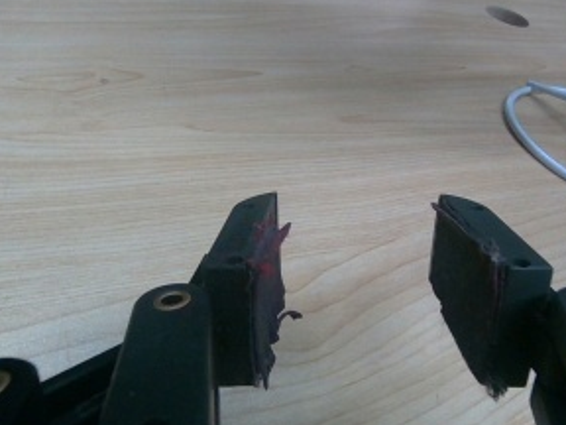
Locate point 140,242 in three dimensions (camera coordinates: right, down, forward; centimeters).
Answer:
(-5.7, 1.2, 17.6)

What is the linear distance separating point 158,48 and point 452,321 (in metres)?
0.256

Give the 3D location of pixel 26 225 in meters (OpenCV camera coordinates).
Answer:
(-0.099, 0.005, 0.174)

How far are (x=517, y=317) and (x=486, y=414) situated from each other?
95mm

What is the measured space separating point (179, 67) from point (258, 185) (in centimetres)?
10.9

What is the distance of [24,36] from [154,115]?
0.103 metres

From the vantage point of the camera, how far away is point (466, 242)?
0.278 ft

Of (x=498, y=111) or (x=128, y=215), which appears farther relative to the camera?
(x=498, y=111)

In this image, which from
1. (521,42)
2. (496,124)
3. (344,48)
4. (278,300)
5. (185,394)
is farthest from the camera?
(521,42)

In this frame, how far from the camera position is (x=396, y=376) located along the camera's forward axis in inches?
5.96

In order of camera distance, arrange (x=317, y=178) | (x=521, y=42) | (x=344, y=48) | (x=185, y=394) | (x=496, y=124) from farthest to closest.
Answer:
(x=521, y=42), (x=344, y=48), (x=496, y=124), (x=317, y=178), (x=185, y=394)

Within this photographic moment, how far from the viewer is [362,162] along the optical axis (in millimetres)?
234

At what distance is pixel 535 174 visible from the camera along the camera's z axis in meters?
0.253

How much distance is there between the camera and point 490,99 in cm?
31.0

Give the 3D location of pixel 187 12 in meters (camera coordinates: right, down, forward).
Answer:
(-0.069, -0.147, 0.321)

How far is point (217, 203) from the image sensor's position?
0.197m

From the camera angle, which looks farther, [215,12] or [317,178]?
[215,12]

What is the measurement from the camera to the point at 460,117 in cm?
28.5

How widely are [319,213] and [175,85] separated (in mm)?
121

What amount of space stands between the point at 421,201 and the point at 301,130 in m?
0.078

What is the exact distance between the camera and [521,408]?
0.150 metres

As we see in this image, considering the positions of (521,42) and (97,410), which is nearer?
(97,410)

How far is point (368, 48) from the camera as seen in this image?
13.07 inches
